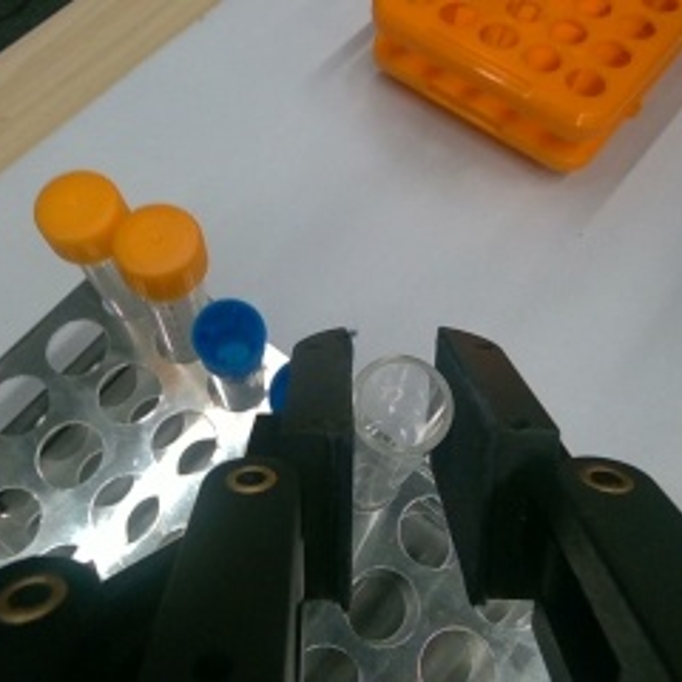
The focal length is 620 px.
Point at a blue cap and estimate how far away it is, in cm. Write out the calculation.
Pixel: (228, 325)
Opposite edges: (230, 299), (230, 376)
Apparent span = 376 - 299 = 77 px
Actual span ~ 1.7 cm
Distance from the camera = focal length * actual span / apparent span = 620 * 1.7 / 77 = 13.7 cm
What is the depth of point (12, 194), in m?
0.30
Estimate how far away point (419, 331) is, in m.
0.27
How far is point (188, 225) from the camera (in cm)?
14.3
